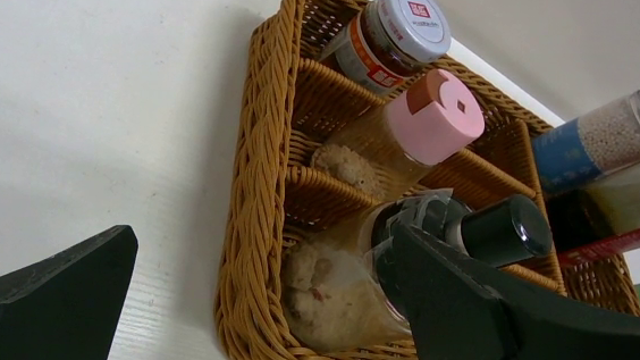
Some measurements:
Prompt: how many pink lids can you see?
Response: just one

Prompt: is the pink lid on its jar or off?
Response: The pink lid is on, so the jar is closed.

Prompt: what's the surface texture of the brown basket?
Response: It has a woven, wicker-style texture.

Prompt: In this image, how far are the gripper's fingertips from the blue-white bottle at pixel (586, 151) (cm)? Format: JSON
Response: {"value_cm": 36.5}

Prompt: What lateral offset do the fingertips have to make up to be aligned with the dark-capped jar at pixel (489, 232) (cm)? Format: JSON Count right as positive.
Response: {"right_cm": 8.4}

